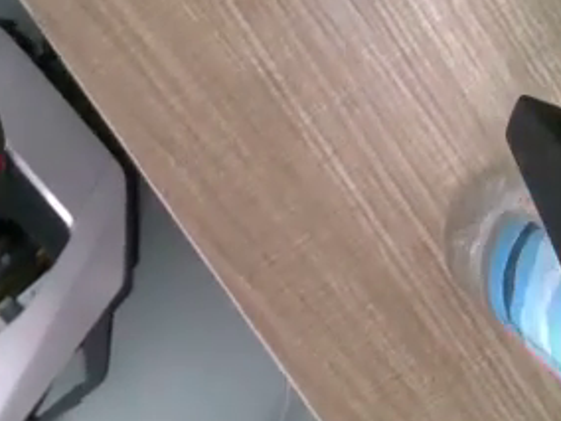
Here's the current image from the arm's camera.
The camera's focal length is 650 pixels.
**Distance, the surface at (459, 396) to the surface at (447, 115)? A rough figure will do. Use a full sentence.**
In the real scene, the surface at (459, 396) and the surface at (447, 115) are separated by 106 mm, point to point.

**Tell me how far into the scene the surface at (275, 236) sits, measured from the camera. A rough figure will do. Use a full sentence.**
The scene depth at the surface at (275, 236) is 245 mm.

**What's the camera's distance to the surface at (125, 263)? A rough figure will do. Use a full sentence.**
In camera coordinates, the surface at (125, 263) has a depth of 831 mm.

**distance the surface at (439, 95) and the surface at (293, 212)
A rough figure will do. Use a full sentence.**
The Euclidean distance from the surface at (439, 95) to the surface at (293, 212) measures 67 mm.

